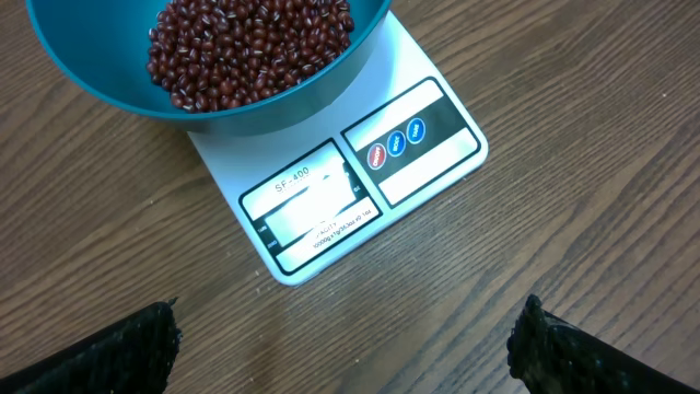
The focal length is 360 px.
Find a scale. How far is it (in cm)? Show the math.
Pixel: (322, 180)
Edges: (235, 215), (446, 83)
Size in pixels = sqrt((446 - 235)^2 + (215 - 83)^2) = 249 px
Physical size ≈ 15.1 cm
Distance = focal length * physical size / size in pixels = 360 * 15.1 / 249 = 21.8 cm
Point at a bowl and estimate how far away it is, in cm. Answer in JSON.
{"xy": [91, 32], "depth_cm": 17.4}
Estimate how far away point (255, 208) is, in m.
0.21
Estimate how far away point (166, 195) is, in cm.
23.6
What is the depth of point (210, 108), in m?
0.19
